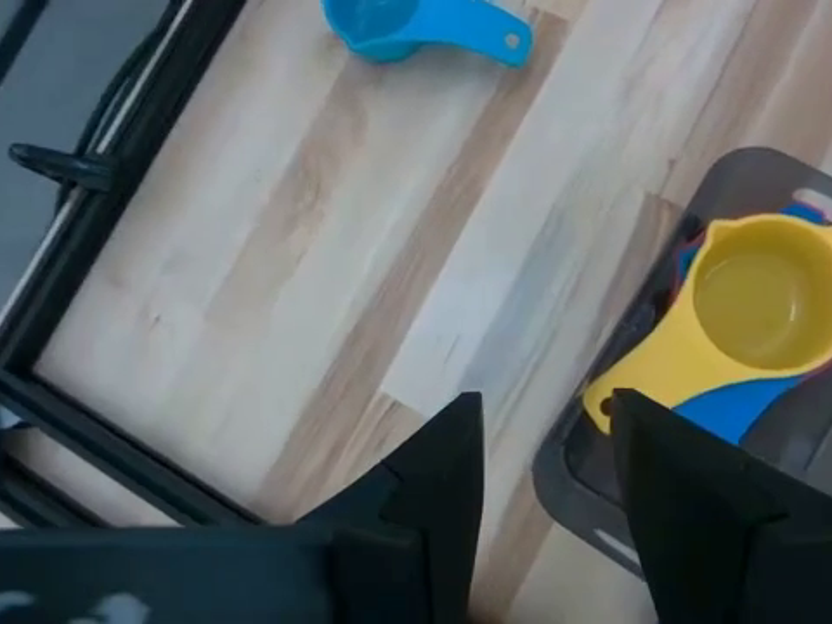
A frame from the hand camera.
If this camera image were flipped horizontally twice, which side of the blue cup at (378, 35) would the yellow measuring cup at (760, 321) be on: right or left?
right

To separate the yellow measuring cup at (760, 321) from the blue cup at (378, 35) by inserting the gripper between them, on which side of the yellow measuring cup at (760, 321) does it enter in the image, right or left?
left

